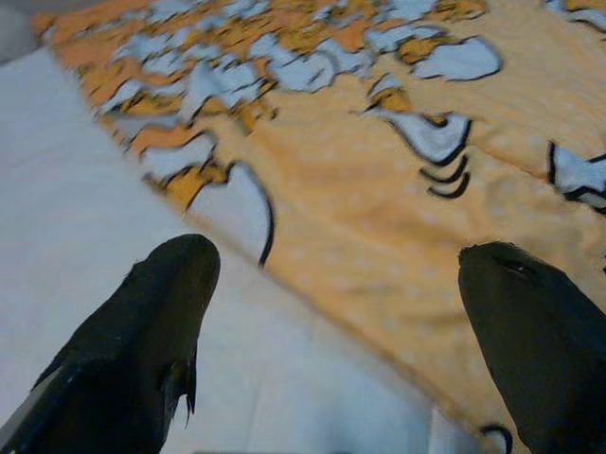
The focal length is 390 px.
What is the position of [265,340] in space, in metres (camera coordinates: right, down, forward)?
(-0.032, 0.083, 0.292)

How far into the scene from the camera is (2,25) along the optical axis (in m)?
0.880

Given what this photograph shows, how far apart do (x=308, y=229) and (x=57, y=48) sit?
0.872 meters

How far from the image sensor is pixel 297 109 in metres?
0.482

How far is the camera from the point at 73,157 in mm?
528

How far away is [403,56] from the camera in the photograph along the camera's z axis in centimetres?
56.1

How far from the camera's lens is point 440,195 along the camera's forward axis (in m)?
0.319

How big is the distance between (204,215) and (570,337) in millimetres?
364

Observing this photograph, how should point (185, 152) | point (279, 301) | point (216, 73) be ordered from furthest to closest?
point (216, 73)
point (185, 152)
point (279, 301)

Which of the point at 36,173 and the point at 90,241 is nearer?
the point at 90,241

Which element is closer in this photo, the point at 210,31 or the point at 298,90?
the point at 298,90

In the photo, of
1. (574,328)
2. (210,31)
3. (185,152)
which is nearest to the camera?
(574,328)

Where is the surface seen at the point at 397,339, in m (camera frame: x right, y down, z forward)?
(0.065, 0.079, 0.281)

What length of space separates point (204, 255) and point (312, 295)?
0.218 metres

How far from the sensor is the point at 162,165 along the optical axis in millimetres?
473

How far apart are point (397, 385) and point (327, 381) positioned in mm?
50

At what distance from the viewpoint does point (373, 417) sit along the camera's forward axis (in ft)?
0.851

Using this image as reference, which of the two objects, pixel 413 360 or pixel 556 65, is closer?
pixel 413 360

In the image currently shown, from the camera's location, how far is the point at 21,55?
2.938ft

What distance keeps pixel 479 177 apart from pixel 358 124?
0.415ft

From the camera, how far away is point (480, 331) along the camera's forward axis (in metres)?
0.092

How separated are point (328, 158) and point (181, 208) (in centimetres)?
16.7

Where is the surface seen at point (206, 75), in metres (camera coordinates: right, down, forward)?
(-0.153, -0.236, 0.582)
